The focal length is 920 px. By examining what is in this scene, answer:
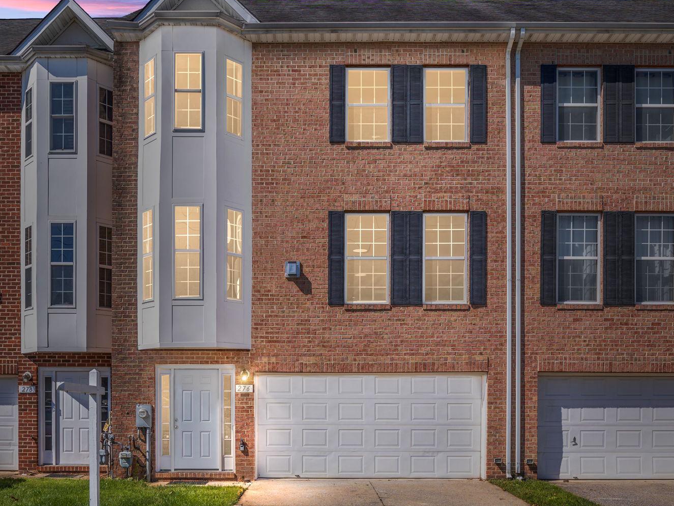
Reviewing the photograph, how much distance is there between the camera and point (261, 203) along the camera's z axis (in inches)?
685

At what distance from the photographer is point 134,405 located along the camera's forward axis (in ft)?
56.0

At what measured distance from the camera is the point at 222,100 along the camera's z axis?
1688cm

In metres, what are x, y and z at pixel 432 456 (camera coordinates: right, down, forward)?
(1.80, 3.84, 17.46)

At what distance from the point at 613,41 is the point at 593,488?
27.3 feet

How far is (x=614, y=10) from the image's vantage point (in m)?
18.9

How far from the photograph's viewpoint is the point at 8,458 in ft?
61.4

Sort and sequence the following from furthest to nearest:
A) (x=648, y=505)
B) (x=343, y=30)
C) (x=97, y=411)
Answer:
(x=343, y=30) > (x=648, y=505) > (x=97, y=411)

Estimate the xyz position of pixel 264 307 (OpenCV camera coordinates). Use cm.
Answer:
(-136, 102, 1730)

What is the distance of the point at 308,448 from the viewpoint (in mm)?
17364

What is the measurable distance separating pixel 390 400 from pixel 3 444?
8043 millimetres

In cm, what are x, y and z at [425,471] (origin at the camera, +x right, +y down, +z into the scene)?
(166, 412, 1746)

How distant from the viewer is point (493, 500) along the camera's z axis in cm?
1488

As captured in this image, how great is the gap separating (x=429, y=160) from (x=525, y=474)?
6.17 metres

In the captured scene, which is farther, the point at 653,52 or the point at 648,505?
the point at 653,52

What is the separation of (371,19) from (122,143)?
5.35m

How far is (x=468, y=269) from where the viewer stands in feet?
57.4

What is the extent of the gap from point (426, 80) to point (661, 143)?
4.63 meters

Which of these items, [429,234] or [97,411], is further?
[429,234]

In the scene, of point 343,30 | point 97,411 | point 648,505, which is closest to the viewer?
point 97,411

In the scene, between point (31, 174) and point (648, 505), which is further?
point (31, 174)

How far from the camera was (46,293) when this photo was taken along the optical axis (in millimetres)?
17768

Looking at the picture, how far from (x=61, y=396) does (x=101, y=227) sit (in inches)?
139
